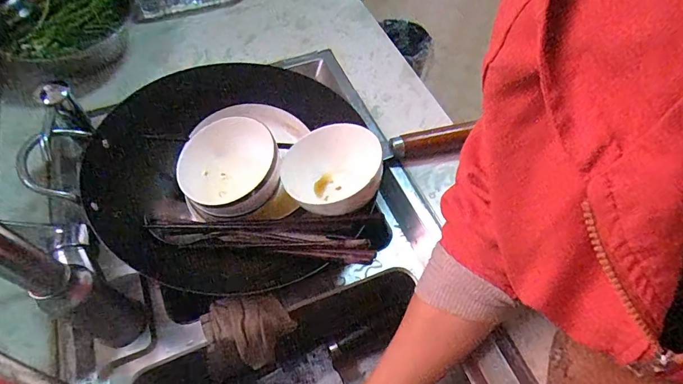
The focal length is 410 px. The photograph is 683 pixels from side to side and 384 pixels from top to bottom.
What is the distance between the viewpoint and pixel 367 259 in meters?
0.40

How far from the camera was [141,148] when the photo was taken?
510mm

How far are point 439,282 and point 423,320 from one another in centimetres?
4.1

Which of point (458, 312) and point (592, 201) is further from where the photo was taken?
point (458, 312)

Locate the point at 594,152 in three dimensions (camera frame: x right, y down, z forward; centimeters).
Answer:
(11.6, -1.8, 18.6)

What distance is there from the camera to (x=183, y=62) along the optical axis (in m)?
0.64

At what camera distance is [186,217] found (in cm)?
50.2

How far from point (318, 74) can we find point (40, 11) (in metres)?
0.39

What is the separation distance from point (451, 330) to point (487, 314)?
3.4 cm

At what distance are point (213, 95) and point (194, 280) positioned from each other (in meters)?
0.24

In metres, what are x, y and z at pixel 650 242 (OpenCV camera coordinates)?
(0.139, 0.023, 0.182)

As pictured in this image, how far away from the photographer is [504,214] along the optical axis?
28.4 centimetres

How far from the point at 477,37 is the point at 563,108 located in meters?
1.95

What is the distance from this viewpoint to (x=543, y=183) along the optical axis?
9.71 inches

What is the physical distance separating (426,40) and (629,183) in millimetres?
1357

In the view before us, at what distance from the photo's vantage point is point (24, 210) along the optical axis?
481 millimetres

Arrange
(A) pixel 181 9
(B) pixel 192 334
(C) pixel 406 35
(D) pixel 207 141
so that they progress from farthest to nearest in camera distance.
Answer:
(C) pixel 406 35, (A) pixel 181 9, (D) pixel 207 141, (B) pixel 192 334

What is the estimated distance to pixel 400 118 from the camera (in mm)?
576

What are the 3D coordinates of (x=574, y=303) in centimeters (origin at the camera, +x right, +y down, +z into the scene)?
(15.7, 7.5, 27.4)

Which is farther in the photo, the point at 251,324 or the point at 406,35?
the point at 406,35

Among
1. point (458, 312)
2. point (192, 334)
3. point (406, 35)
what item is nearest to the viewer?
point (458, 312)

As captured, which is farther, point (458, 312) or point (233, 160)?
point (233, 160)

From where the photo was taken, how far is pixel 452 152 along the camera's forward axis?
530 mm
